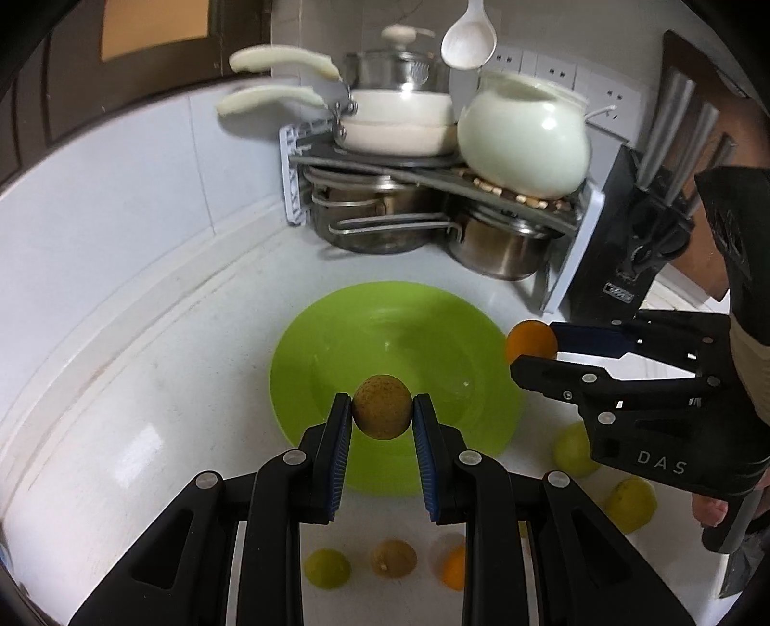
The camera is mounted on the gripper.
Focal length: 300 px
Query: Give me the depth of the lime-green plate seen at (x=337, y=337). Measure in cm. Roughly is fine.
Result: 29
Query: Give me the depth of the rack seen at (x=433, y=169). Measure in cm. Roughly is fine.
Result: 31
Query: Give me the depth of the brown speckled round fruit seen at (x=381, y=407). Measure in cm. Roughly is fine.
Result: 11
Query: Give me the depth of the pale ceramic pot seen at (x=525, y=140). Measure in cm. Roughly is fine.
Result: 21
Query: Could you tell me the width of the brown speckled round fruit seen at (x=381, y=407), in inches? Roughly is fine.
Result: 1
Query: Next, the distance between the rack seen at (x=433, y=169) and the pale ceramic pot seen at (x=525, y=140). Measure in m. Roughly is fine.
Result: 0.12
